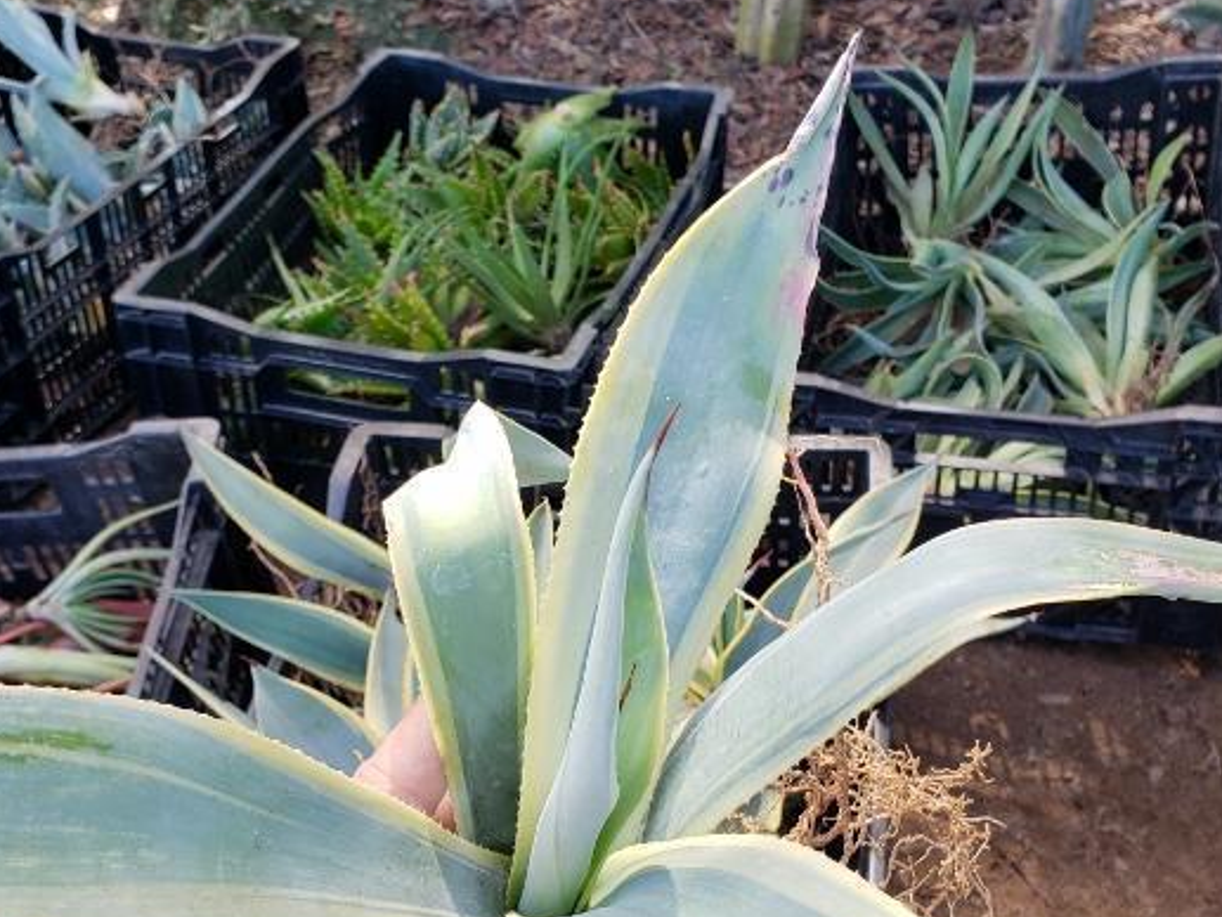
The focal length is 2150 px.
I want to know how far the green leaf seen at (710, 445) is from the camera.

Approximately 0.58 m

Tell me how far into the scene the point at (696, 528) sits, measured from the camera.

Approximately 0.59 m

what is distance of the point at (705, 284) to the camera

Approximately 0.57 m

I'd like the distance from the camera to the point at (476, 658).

Approximately 0.57 m

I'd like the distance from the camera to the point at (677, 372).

Approximately 0.57 m

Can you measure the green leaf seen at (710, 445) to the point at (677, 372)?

Approximately 0.02 m

